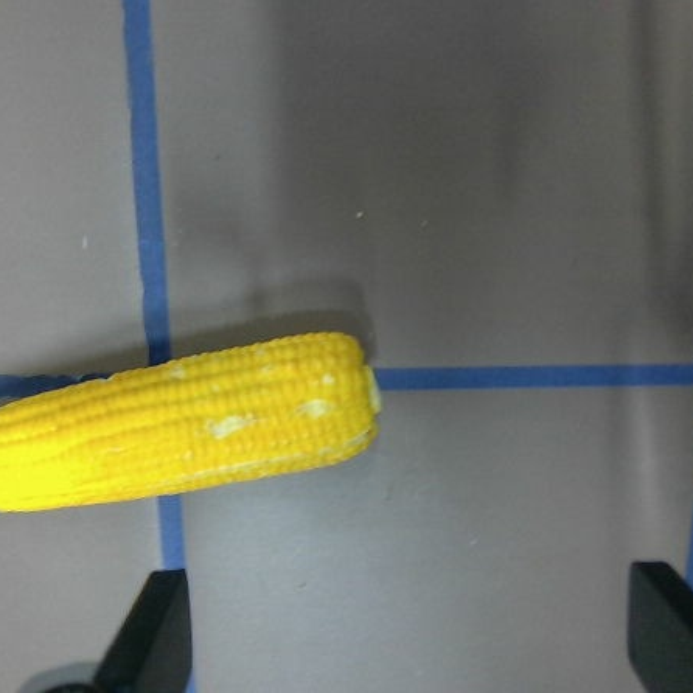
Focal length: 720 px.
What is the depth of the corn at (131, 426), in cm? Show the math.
Physical size ≈ 4.6 cm
Edges: (121, 373), (146, 496)
Apparent size = √((146 - 121)² + (496 - 373)²) = 126 px
Distance from the camera = focal length · physical size / apparent size = 720 · 4.6 / 126 = 26.3 cm
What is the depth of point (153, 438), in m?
0.255
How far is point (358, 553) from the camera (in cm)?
32.5
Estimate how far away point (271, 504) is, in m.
0.316
